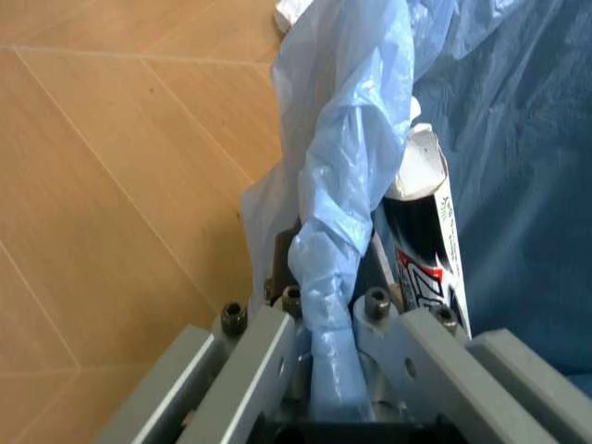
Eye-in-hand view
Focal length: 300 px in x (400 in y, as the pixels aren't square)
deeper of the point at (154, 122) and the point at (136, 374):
The point at (154, 122).
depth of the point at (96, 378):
344 millimetres.
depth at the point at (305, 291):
100 millimetres.
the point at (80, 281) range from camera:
379 millimetres.
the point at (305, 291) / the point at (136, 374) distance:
337 millimetres.
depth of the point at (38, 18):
527 millimetres.
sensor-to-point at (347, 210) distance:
100 millimetres.
